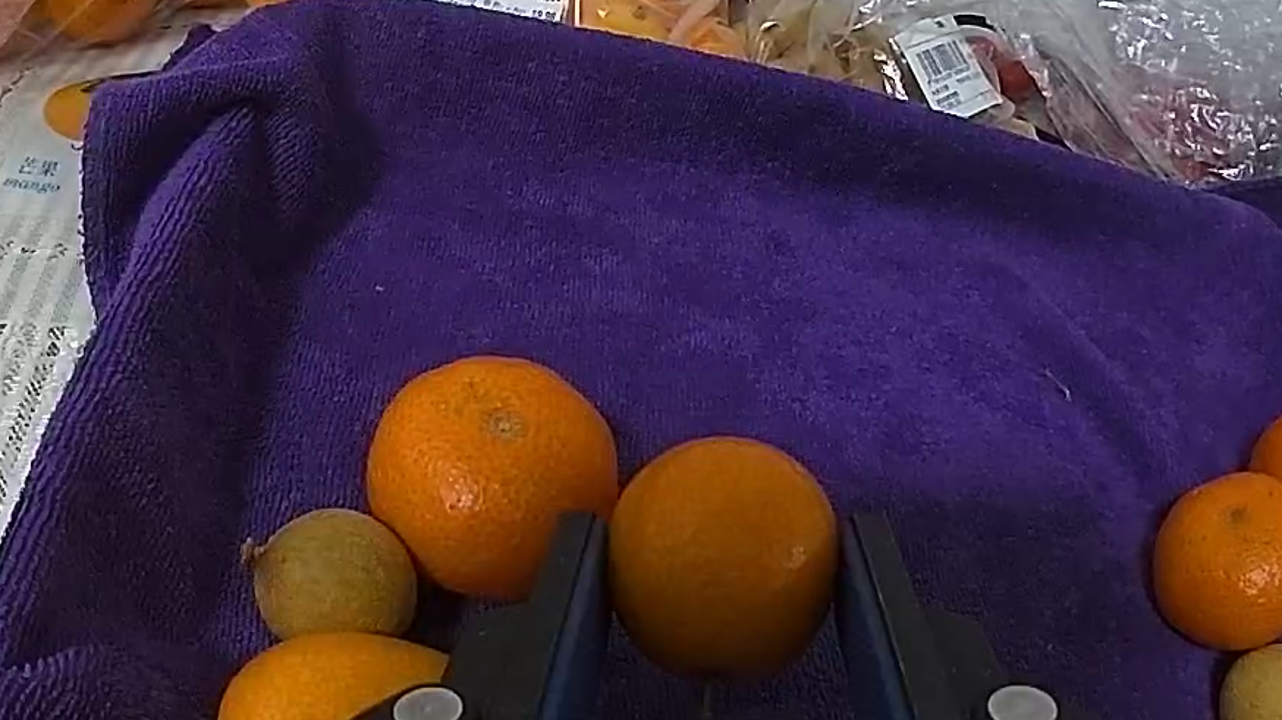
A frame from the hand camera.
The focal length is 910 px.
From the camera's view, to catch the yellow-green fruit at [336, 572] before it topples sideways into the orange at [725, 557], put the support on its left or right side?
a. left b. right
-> b
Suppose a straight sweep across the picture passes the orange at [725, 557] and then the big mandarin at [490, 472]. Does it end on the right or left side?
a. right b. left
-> b
